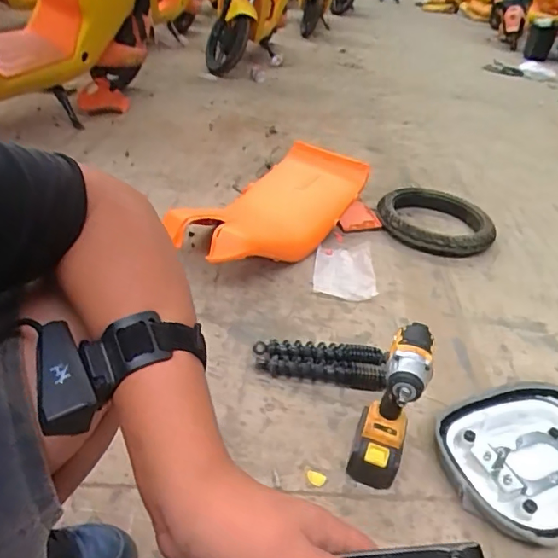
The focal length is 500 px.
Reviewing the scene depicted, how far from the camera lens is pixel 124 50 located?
6.689 feet

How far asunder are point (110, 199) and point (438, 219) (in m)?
1.459

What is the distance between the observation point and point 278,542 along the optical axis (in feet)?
0.840

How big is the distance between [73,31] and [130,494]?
1.636 m

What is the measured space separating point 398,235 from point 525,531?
90.1cm

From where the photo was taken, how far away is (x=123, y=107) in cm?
202.2

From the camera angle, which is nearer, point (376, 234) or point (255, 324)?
point (255, 324)

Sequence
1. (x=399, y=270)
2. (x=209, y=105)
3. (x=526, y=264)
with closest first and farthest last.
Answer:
(x=399, y=270) → (x=526, y=264) → (x=209, y=105)

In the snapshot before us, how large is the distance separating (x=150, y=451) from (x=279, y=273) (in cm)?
102.4

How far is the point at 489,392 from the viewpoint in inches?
39.51

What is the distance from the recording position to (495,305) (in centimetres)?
131.2

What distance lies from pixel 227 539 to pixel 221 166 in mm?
1595

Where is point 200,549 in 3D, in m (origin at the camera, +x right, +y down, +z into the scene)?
(-0.041, 0.143, 0.267)

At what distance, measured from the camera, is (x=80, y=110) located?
6.470 feet

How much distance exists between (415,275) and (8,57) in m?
1.370

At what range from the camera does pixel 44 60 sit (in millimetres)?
1644

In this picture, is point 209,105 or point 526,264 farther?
point 209,105

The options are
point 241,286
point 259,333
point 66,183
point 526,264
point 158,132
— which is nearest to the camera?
point 66,183

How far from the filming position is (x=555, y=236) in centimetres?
170.6

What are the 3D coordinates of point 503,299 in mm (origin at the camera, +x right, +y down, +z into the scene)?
(597, 56, 1340)

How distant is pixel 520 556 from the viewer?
2.536ft

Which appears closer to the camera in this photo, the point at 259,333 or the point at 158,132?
the point at 259,333

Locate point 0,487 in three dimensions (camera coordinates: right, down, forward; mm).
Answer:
(-205, 154, 372)
